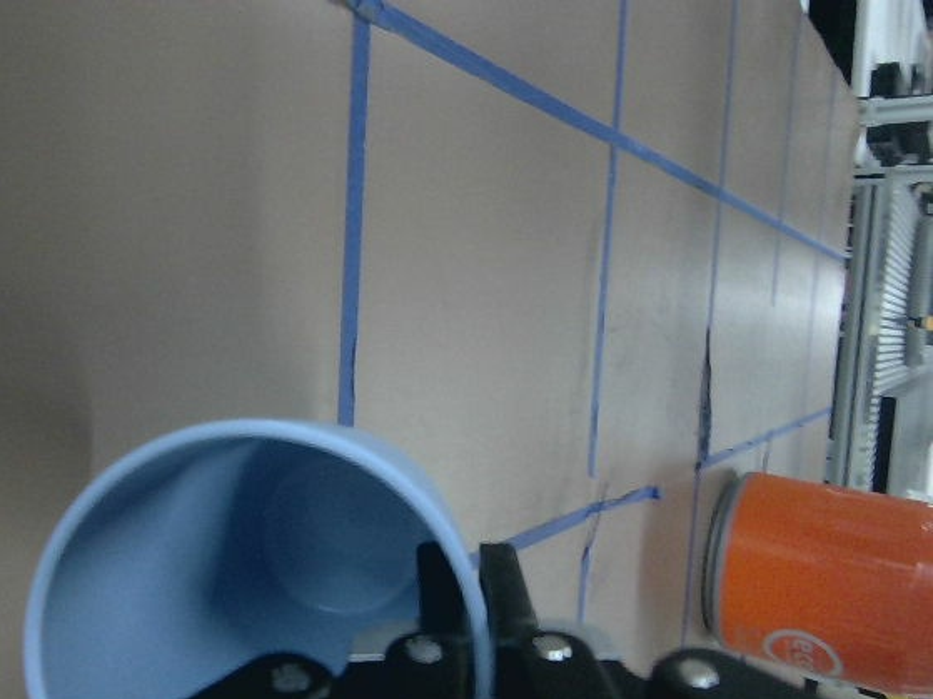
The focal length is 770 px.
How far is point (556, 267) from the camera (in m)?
0.379
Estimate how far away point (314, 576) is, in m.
0.221
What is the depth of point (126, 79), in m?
0.222
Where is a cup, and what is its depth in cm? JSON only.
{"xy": [237, 541], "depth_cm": 20.9}
